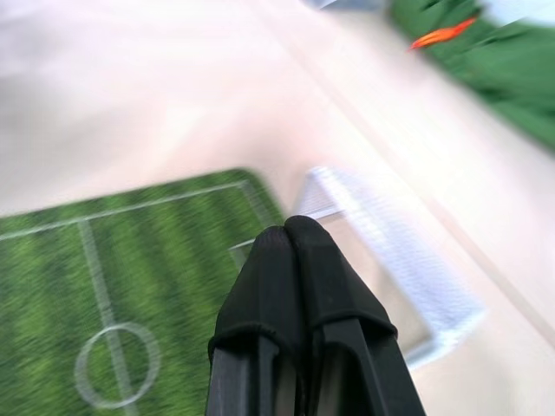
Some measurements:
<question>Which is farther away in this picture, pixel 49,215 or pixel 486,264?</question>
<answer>It's pixel 486,264.</answer>
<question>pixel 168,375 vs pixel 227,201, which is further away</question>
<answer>Pixel 227,201, by depth.</answer>
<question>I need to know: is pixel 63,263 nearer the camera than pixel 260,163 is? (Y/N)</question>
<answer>Y</answer>
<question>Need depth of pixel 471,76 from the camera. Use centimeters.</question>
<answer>Maybe 40.6 centimetres.</answer>
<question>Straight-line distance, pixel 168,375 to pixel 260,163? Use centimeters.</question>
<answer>13.9 centimetres or so.</answer>
